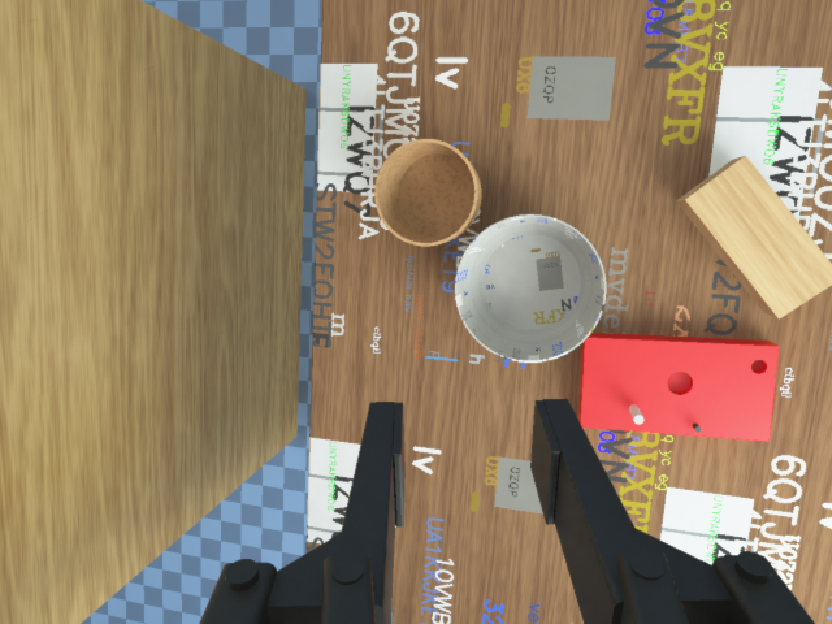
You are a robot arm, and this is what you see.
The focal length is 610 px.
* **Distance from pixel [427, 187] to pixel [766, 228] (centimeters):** 25.5
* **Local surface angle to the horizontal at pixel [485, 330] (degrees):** 77
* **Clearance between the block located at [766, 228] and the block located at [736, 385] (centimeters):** 2.2
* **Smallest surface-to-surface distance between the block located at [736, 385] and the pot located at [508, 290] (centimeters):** 1.1
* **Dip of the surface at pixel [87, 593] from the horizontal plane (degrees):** 90
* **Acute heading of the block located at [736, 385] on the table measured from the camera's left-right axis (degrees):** 0
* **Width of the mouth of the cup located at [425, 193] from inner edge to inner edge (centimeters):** 7.4
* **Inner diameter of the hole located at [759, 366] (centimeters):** 1.1
